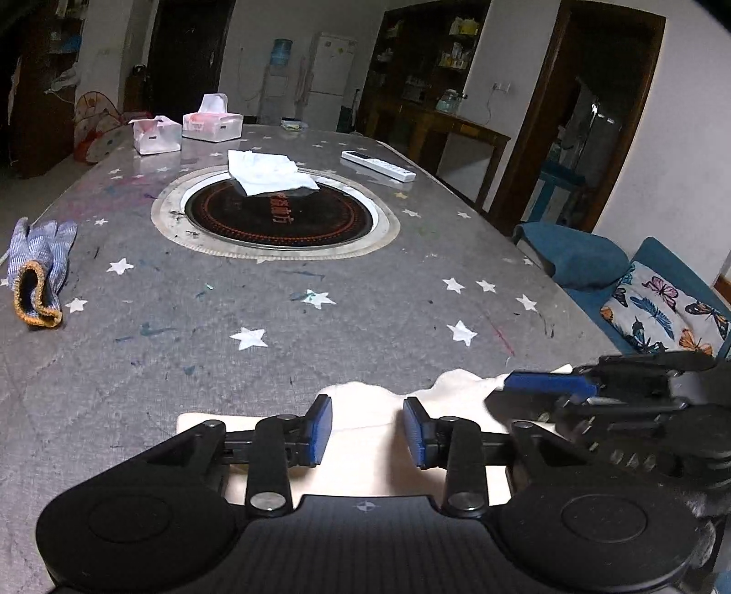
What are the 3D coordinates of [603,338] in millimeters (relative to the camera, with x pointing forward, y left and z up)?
(338, -284, -21)

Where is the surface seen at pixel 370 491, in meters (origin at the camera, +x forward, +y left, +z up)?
(0.140, -0.001, -0.077)

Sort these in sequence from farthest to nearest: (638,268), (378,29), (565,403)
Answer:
(378,29)
(638,268)
(565,403)

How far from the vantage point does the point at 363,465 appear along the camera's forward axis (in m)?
0.151

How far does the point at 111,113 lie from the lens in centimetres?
227.5

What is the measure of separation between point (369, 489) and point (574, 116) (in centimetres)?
398.1

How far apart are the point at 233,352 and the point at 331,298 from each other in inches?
3.74

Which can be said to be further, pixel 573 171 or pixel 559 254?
pixel 573 171

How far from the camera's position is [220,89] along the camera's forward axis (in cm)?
338.5

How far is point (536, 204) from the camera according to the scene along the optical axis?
2.655 meters

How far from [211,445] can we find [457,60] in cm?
360.5

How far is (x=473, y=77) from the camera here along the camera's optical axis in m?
2.271

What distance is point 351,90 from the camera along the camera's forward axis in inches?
154.51

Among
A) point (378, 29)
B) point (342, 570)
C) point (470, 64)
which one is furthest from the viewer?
point (378, 29)

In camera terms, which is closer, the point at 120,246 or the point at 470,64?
the point at 120,246

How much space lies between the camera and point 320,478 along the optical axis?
142 millimetres

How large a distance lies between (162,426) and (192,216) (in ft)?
0.864

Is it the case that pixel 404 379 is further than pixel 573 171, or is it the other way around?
pixel 573 171

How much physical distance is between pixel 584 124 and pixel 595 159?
1.386 ft

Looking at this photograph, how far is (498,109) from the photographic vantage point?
211.2 centimetres

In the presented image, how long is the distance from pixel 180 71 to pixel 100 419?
15.781 ft

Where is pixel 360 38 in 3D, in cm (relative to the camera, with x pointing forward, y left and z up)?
(343.5, 10.4, 386.2)

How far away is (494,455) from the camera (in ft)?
0.302
